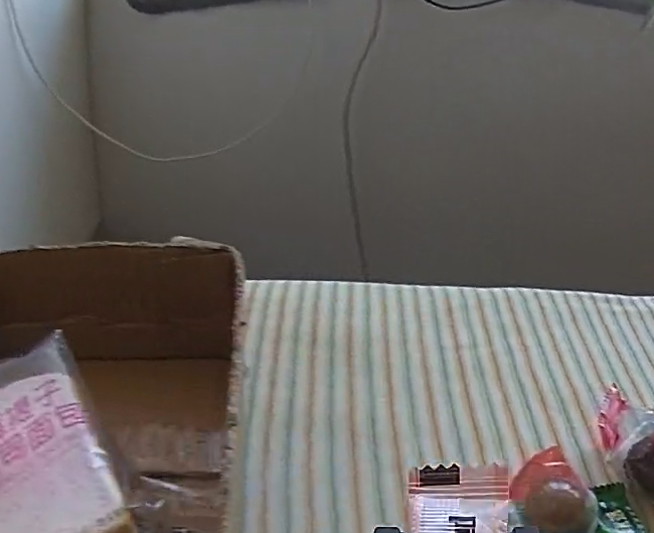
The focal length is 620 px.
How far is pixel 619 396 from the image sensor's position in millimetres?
264

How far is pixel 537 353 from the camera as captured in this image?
12.44 inches

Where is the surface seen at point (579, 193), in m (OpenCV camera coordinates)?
(0.294, -0.094, 0.694)

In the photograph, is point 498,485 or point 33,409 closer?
point 498,485

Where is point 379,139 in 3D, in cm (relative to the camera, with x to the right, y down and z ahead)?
(5.3, -13.9, 66.6)

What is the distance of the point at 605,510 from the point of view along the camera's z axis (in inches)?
8.68

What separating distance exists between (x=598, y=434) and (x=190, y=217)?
1.808ft

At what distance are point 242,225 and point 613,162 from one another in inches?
17.24

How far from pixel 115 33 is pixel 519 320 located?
52.0cm

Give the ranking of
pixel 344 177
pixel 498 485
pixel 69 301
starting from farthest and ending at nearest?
pixel 344 177, pixel 69 301, pixel 498 485

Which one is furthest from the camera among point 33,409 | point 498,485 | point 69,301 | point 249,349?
point 249,349

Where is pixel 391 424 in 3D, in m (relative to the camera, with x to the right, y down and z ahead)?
(0.029, 0.071, 0.271)

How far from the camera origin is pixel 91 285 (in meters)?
0.287

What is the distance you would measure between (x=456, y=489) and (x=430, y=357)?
0.628ft

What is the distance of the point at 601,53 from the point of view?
2.008 feet

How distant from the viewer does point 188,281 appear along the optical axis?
0.284m

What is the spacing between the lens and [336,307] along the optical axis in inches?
13.56

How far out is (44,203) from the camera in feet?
1.821

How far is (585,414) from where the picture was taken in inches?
10.91

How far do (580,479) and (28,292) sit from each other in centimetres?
27.7

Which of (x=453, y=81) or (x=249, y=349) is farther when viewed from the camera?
(x=453, y=81)

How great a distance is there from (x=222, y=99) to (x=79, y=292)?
15.91 inches
